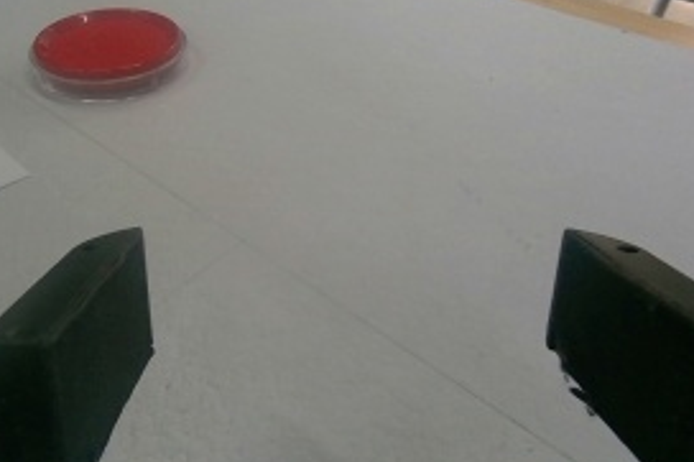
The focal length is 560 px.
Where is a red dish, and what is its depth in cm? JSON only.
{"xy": [108, 49], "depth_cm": 28.7}
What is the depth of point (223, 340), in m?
0.175
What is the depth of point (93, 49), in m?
0.287
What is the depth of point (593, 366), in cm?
8.6
